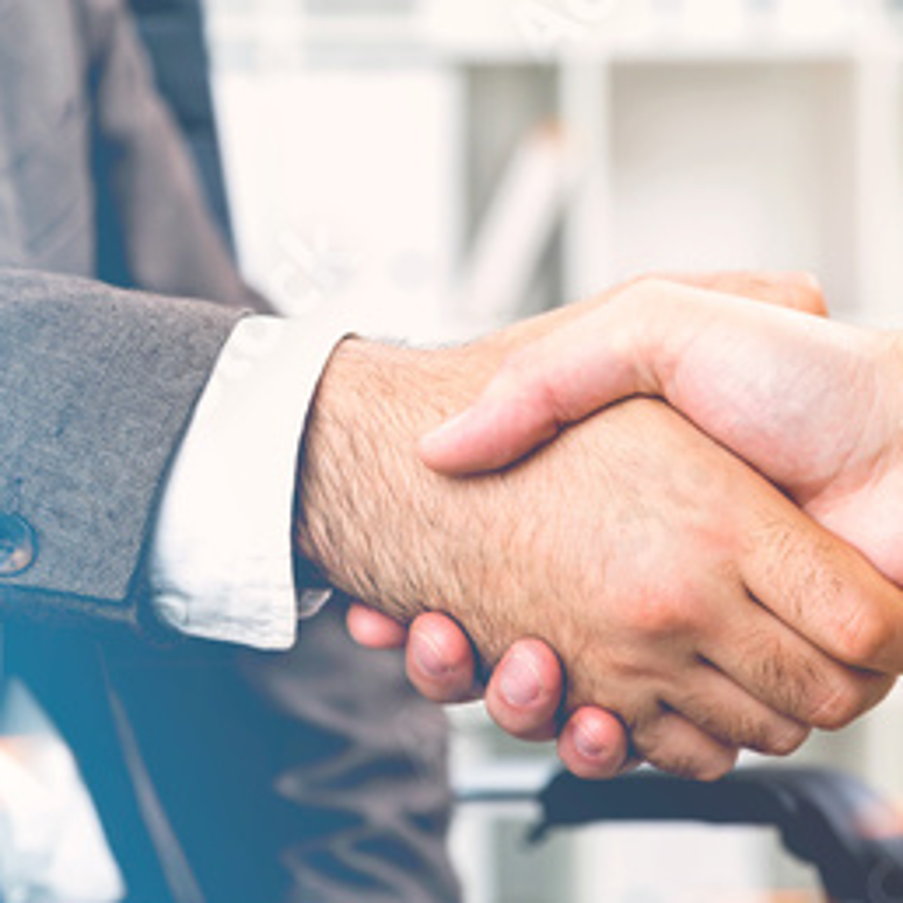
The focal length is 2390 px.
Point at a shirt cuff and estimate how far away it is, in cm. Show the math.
Position in the image: (243, 491)
Opposite edges: (211, 638), (278, 320)
Span in the image = √((278 - 211)² + (638 - 320)²) = 325 px
Physical span ≈ 9.0 cm
Distance = focal length · physical span / span in the image = 2390 · 9.0 / 325 = 66.2 cm
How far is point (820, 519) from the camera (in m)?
0.715
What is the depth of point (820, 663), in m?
0.691
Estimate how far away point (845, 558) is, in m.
0.691
